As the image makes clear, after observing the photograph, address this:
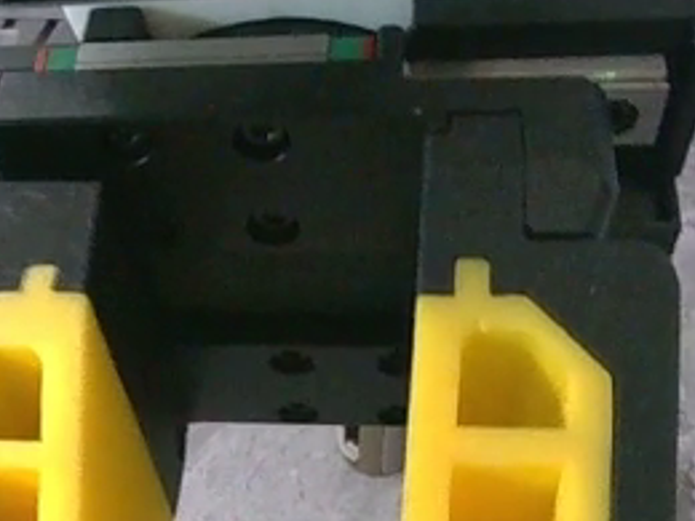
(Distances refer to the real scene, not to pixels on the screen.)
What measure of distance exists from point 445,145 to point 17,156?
51 millimetres

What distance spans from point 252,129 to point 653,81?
4.6 cm

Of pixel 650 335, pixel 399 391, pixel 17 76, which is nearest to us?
pixel 650 335

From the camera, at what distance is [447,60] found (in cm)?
13.0

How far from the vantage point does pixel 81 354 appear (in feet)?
0.354

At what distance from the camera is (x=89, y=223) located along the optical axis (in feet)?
0.381

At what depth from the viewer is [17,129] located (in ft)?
0.397

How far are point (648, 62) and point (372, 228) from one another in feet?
0.121

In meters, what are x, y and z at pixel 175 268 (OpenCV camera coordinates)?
(-0.023, 0.001, 0.141)

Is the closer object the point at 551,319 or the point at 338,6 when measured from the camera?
the point at 551,319

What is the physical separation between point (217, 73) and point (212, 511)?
0.881 feet

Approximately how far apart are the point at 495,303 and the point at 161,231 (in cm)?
4.9

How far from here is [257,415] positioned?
164 millimetres

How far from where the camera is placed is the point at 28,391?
0.113 meters

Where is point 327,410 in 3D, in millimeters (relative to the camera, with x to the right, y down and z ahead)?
(-3, 23, 162)

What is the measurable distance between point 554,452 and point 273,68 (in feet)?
0.179

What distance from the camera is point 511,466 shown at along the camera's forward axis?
10.1 cm

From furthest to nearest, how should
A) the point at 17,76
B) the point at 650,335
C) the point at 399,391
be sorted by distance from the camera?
1. the point at 399,391
2. the point at 17,76
3. the point at 650,335

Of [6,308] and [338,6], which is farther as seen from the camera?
[338,6]

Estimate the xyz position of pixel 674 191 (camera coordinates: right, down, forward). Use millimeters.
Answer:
(41, -8, 141)

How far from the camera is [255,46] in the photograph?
0.128 metres

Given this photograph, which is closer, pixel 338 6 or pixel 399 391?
pixel 338 6

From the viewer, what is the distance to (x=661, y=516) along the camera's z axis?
99mm
